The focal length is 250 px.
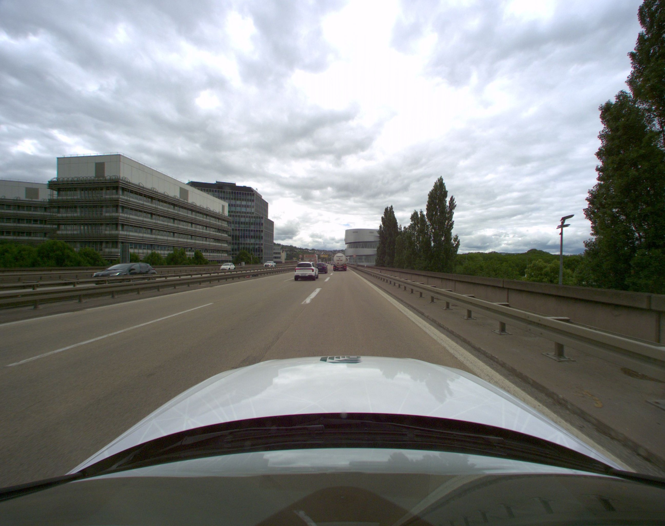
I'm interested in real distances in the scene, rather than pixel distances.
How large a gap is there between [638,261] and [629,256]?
6.12 ft

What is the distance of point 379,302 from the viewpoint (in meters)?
9.48

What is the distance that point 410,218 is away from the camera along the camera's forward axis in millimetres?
51538

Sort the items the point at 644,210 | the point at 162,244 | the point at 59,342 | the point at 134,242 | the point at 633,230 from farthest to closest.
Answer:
the point at 162,244 → the point at 134,242 → the point at 633,230 → the point at 644,210 → the point at 59,342

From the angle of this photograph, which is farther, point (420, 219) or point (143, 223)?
point (143, 223)

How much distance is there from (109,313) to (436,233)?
129ft

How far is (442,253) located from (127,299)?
38.0 metres

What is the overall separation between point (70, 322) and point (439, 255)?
40016mm

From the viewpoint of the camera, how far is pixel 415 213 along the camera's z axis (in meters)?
50.5

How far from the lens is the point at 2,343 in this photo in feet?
16.2

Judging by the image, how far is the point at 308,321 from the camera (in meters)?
6.68

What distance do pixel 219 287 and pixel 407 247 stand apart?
4245 centimetres

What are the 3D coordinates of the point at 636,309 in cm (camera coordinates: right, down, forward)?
(431, 68, 359)

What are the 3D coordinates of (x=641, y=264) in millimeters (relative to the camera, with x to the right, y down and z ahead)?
(13143, 138, 10731)

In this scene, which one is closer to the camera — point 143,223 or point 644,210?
point 644,210

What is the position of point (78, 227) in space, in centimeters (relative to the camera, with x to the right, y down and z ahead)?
(-6358, -831, 6111)

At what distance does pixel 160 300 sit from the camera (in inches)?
419

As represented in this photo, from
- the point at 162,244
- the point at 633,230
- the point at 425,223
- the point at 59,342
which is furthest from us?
the point at 162,244

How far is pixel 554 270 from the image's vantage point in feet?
133

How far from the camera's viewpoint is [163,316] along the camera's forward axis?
727 centimetres

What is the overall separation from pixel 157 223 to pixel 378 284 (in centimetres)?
7588

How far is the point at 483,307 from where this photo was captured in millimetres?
5201

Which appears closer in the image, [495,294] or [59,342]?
[59,342]
